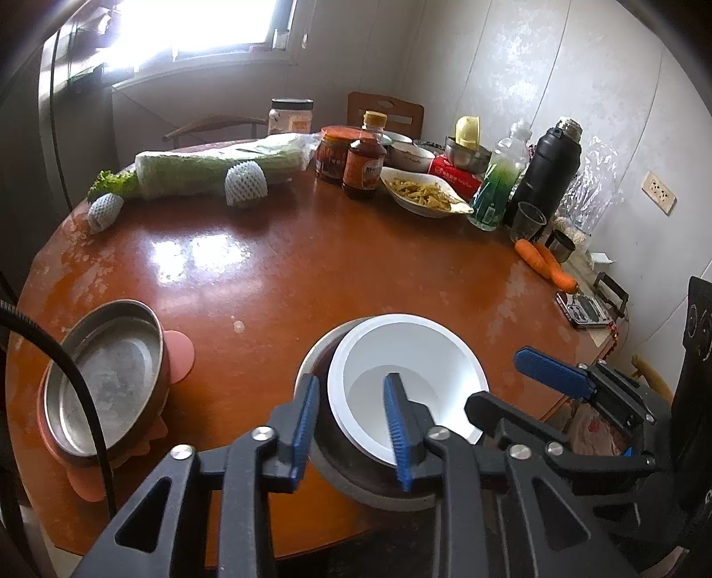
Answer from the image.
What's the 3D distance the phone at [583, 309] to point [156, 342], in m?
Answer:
0.603
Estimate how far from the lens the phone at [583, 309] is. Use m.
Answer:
0.366
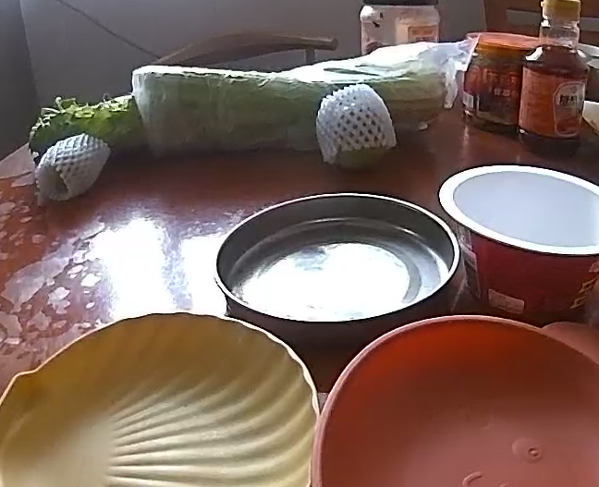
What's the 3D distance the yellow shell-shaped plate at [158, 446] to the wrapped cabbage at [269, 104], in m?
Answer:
0.336
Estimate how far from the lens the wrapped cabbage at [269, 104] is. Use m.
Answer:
0.486
